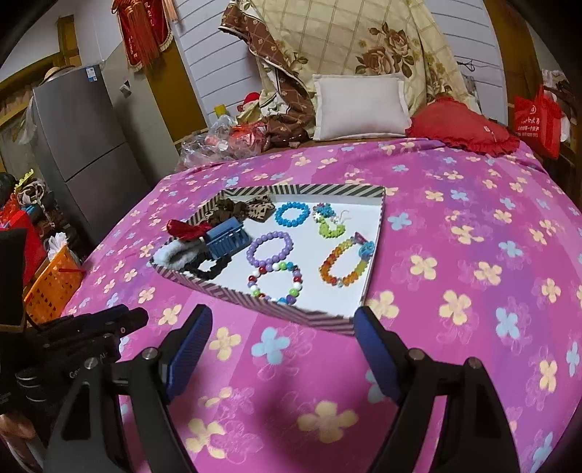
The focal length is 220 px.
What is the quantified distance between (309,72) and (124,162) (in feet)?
4.080

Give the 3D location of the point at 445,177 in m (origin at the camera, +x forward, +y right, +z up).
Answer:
(0.341, 0.331, 0.143)

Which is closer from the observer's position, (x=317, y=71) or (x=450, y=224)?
(x=450, y=224)

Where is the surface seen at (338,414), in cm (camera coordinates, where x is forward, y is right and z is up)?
(13.8, 4.6, -13.2)

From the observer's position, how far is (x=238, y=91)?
3.256 ft

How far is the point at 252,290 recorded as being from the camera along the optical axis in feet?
0.859

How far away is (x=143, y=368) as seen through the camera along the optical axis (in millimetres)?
62

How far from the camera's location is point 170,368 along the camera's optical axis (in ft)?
0.216

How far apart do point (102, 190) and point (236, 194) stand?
1.167 m

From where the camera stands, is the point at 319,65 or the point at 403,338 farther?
the point at 319,65

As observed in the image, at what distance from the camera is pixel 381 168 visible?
1.400 feet

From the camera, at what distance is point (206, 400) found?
6.81 inches

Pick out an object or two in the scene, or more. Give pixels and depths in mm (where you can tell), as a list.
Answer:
- orange basket (51, 287)
- white pillow (360, 106): 713 mm
- red cushion (462, 127)
- grey fridge (87, 146)
- red bag (538, 116)
- striped tray (255, 297): 213 mm

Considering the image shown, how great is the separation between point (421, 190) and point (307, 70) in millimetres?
858

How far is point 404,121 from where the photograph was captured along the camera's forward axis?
2.138ft

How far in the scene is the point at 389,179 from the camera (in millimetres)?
383

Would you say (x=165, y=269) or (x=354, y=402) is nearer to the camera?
(x=354, y=402)

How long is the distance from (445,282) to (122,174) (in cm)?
162.6
